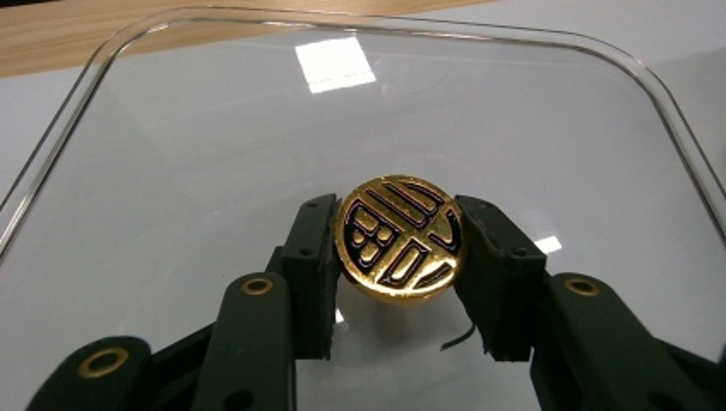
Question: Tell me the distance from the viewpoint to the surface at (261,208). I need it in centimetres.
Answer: Approx. 13.5 cm.

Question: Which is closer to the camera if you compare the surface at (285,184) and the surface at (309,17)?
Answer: The surface at (285,184).

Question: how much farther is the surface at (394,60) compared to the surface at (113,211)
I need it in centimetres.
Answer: Approx. 4.2 cm.

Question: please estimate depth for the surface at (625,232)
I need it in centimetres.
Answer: Approx. 13.6 cm.

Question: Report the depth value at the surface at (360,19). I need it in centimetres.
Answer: Approx. 18.9 cm.

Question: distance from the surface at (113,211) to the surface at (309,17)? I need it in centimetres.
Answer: Approx. 12.8 cm.

